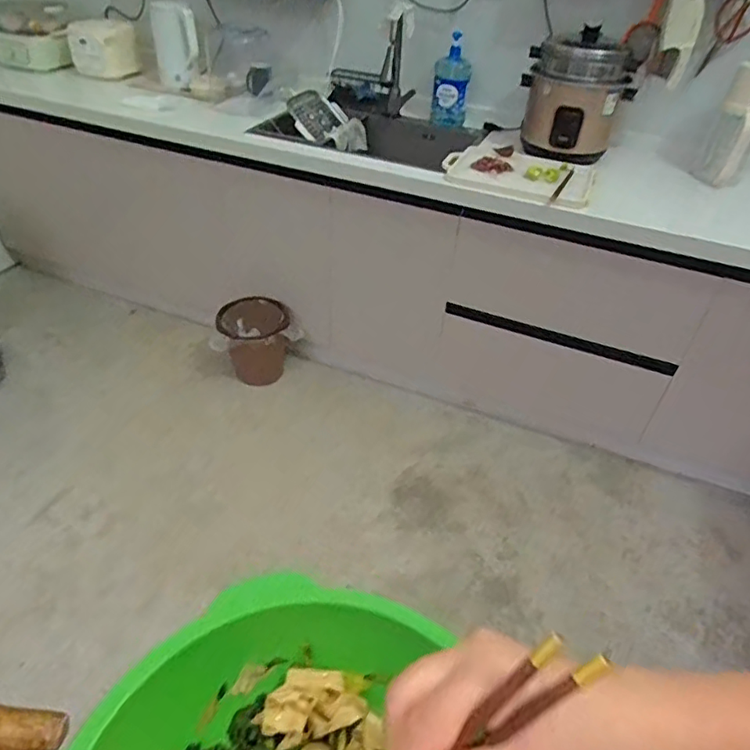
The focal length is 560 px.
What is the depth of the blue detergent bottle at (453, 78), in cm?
172.0
